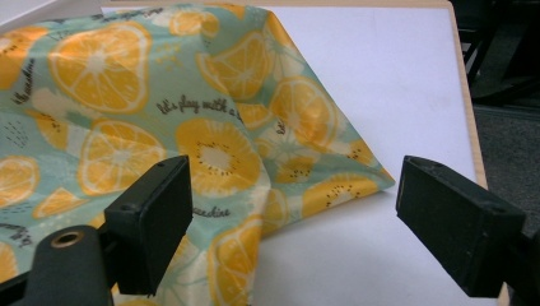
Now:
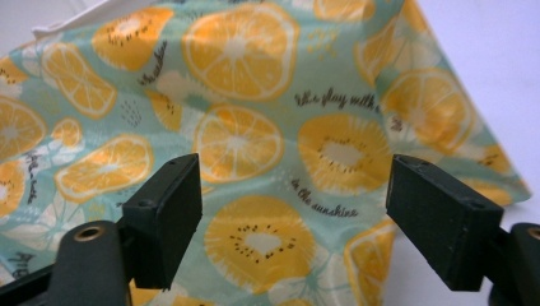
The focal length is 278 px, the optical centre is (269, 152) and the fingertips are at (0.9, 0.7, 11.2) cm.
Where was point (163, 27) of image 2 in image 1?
[32, 45]
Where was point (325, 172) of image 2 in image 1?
[204, 177]
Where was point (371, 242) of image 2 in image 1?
[235, 239]
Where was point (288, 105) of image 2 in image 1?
[155, 114]
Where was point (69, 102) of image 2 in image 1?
out of view
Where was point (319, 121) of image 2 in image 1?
[185, 128]
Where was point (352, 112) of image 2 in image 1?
[206, 116]
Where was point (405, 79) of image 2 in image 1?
[281, 87]
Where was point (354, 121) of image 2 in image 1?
[211, 124]
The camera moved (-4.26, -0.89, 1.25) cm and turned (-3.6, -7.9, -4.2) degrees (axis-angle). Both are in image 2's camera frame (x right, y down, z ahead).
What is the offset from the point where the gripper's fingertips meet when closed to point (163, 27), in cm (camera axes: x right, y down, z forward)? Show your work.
In image 1: (32, 45)
Lens distortion: small
Without the rotation = (32, 45) rotated by (3.6, 7.9, 4.2) degrees = (95, 21)
Parallax in x = 95 − 163 = -68 px
Pixels from centre = 95 − 269 = -174 px
Depth = (focal length × move right − pixels from centre × move ahead) / parallax = (278 × (-4.26) − (-174) × 1.25) / (-68) = (-1184.28 − (-217.5)) / (-68) = -966.78 / (-68) = 14.2 cm
Right of the camera = (x − centre x) × depth / focal length = (163 − 269) × 14.2 / 278 = -5.4 cm
Down from the camera = (y − centre y) × depth / focal length = (27 − 152) × 14.2 / 278 = -6.4 cm
From the fingertips = (right, down, depth) − fingertips = (-5.4, -6.4, 14.2) − (0.9, 0.7, 11.2) = (-6.3, -7.1, 3.0) cm
Is that point where the fingertips would close? no
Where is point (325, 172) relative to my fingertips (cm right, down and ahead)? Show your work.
In image 1: (204, 177)
Lens distortion: small
Without the rotation = (204, 177) rotated by (3.6, 7.9, 4.2) degrees = (243, 156)
Parallax in x = 243 − 325 = -82 px
Pixels from centre = 243 − 269 = -26 px
Depth = (focal length × move right − pixels from centre × move ahead) / parallax = (278 × (-4.26) − (-26) × 1.25) / (-82) = (-1184.28 − (-32.5)) / (-82) = -1151.78 / (-82) = 14.0 cm
Right of the camera = (x − centre x) × depth / focal length = (325 − 269) × 14.0 / 278 = 2.8 cm
Down from the camera = (y − centre y) × depth / focal length = (172 − 152) × 14.0 / 278 = 1.0 cm
From the fingertips = (right, down, depth) − fingertips = (2.8, 1.0, 14.0) − (0.9, 0.7, 11.2) = (1.9, 0.3, 2.8) cm
Is that point where the fingertips would close? no
